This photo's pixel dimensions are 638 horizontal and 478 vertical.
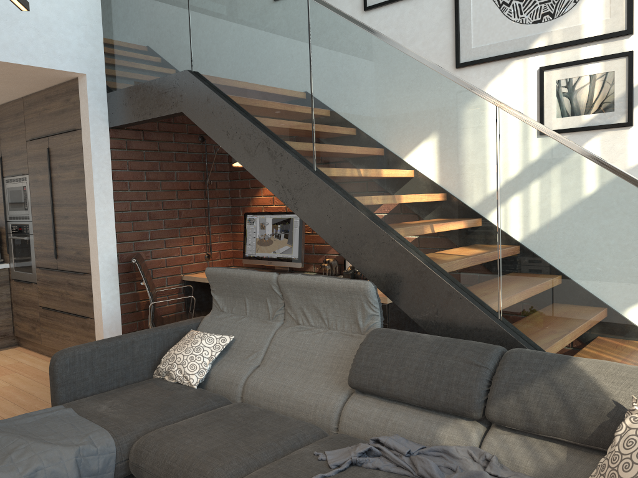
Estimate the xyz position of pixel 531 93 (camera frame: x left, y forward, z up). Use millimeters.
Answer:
(-1304, 3397, 898)

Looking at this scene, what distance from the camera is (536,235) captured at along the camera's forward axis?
2.31m

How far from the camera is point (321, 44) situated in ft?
9.73

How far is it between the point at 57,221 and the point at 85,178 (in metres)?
0.64

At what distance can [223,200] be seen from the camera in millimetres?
5257

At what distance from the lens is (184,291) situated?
194 inches

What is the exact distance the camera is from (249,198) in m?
5.14

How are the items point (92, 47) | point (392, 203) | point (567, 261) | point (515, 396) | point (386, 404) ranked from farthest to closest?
point (92, 47)
point (392, 203)
point (386, 404)
point (567, 261)
point (515, 396)

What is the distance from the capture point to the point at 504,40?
3462 millimetres

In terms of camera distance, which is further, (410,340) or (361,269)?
(361,269)

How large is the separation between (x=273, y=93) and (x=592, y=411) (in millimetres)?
2309

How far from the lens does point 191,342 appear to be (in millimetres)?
3151

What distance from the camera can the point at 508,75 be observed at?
3.48 m

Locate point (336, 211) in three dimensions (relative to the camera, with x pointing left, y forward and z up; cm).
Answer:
(-9, 293, 14)

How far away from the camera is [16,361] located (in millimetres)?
5055

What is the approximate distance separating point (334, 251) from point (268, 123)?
154cm

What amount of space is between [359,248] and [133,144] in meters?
2.54

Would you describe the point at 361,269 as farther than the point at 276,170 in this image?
No

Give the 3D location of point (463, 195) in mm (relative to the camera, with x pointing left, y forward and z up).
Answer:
(-653, 2503, 196)

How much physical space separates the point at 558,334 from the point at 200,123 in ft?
8.19

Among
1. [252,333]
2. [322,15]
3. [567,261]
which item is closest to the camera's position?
[567,261]

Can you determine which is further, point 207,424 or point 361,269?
point 361,269

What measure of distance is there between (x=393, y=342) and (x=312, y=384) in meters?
0.48
